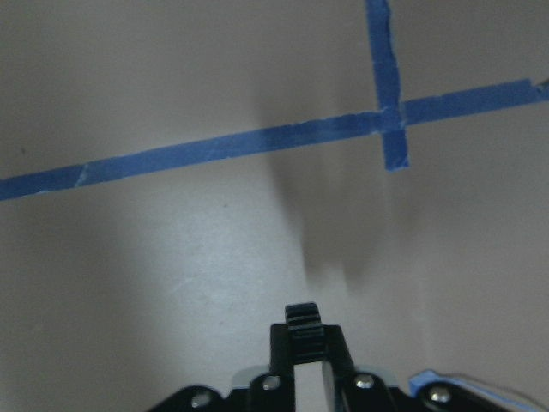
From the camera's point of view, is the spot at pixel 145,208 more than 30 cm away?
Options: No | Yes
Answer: No
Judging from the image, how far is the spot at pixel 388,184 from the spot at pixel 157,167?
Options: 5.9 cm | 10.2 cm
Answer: 10.2 cm
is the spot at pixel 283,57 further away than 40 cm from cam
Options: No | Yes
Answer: No
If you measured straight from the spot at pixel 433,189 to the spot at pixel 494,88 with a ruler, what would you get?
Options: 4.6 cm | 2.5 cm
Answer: 4.6 cm
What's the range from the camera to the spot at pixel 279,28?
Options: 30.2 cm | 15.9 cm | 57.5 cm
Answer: 15.9 cm
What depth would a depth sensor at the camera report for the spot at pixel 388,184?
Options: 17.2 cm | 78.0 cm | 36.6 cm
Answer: 17.2 cm
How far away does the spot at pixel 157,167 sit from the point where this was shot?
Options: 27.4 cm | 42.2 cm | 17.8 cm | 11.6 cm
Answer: 17.8 cm
